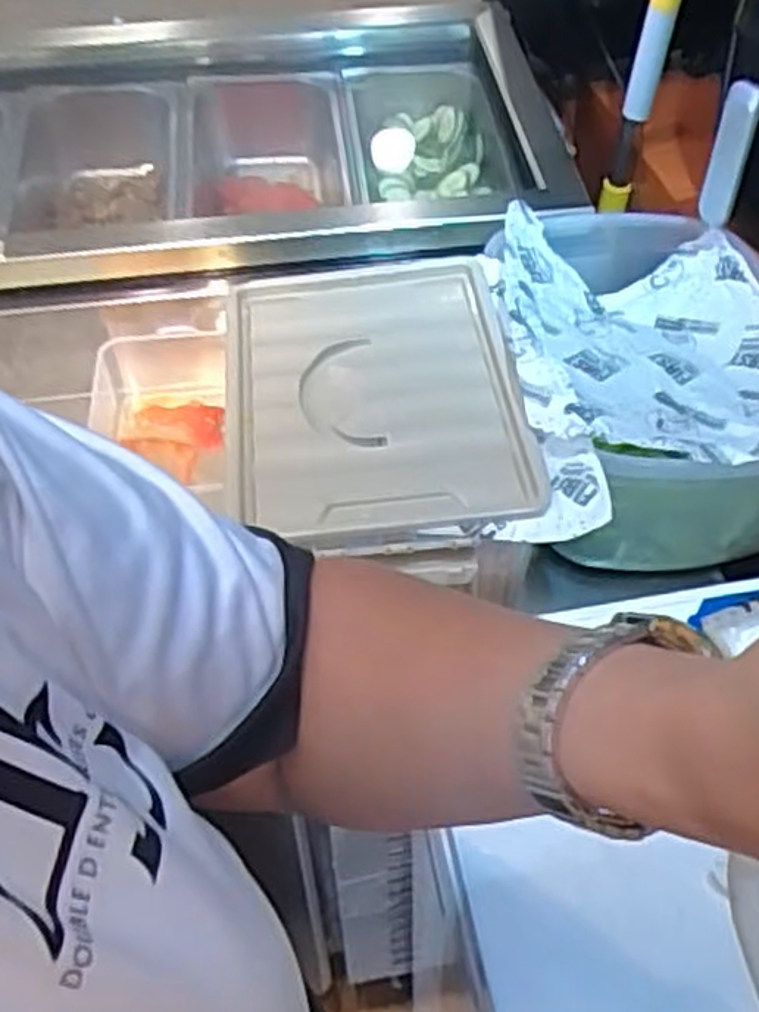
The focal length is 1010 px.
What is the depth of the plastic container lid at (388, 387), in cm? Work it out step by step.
Endpoints: (227, 475), (548, 475)
Physical size ≈ 25.0 cm
Size in the image = 548 - 227 = 321 px
Distance = focal length × physical size / size in the image = 1010 × 25.0 / 321 = 78.7 cm
